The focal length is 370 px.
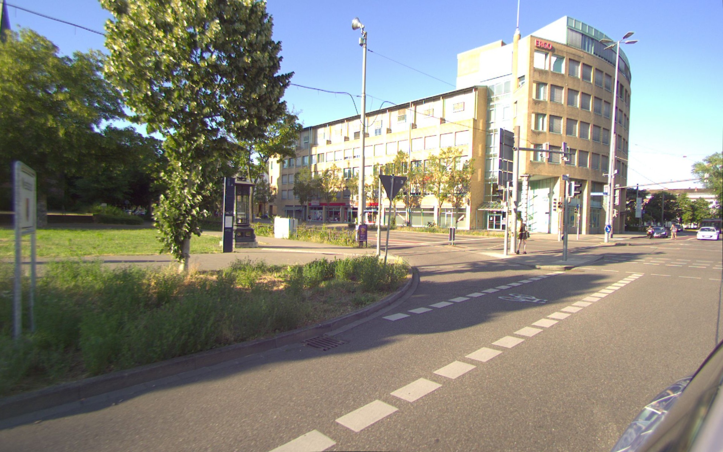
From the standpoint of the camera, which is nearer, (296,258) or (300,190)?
(296,258)

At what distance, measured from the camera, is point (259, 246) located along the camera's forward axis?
1725 centimetres

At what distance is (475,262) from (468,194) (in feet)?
133

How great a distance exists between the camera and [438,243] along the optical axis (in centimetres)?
2493

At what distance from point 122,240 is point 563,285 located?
18.0 meters

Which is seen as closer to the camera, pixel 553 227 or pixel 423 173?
pixel 553 227

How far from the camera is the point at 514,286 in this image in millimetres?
9234

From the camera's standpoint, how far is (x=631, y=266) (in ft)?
43.0

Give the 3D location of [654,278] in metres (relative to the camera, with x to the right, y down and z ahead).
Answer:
(8.37, 1.53, 10.51)

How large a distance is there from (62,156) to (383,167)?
40943 mm

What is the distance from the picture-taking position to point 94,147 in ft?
99.6

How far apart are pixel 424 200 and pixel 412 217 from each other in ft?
11.6

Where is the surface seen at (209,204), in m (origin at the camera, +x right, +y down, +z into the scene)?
(-3.23, -0.37, 8.23)

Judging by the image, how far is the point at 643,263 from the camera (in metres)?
14.2

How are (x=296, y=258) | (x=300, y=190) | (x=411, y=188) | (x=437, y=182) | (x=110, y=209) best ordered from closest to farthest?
(x=296, y=258), (x=110, y=209), (x=437, y=182), (x=411, y=188), (x=300, y=190)

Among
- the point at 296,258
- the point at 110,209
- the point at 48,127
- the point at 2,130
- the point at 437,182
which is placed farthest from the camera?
the point at 437,182

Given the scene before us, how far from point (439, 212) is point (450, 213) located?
3.67 meters

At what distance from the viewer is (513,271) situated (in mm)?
12141

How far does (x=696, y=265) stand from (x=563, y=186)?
3433 centimetres

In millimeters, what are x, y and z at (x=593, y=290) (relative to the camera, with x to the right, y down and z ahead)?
(5409, 1509, 8532)

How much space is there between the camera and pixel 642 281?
9.87m

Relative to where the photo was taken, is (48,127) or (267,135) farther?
(48,127)

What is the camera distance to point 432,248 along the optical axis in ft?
70.0
